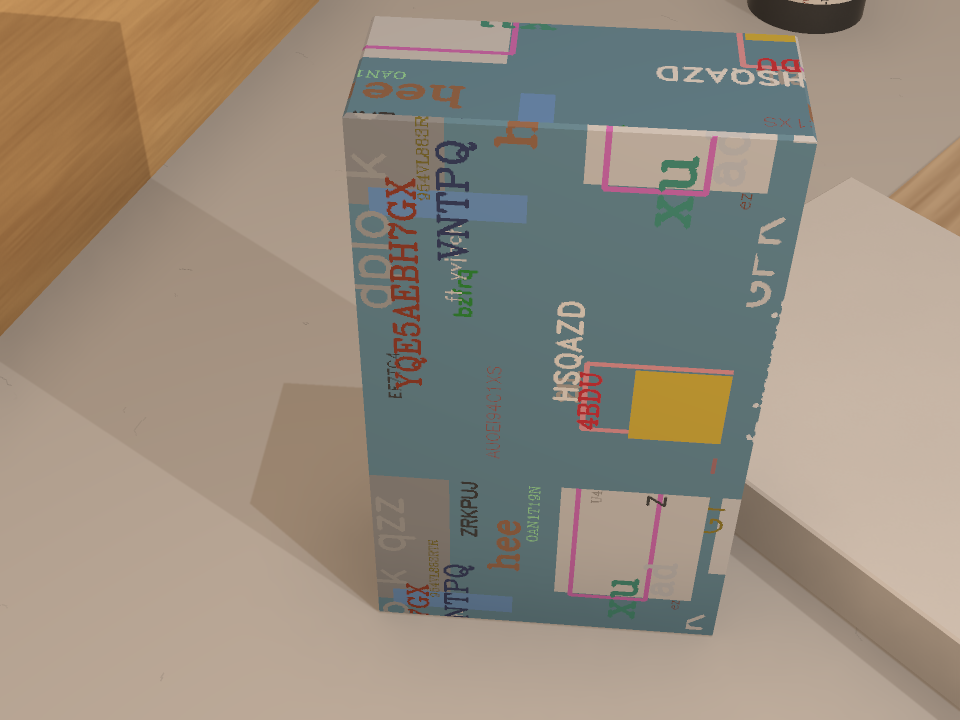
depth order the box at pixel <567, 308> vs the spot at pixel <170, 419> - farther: The spot at pixel <170, 419>.
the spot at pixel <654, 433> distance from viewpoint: 31.1 cm.
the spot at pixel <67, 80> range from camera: 45.4 cm.
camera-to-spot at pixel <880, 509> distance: 36.6 cm.
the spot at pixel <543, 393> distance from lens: 30.5 cm.
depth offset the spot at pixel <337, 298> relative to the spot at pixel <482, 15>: -15.4 cm.
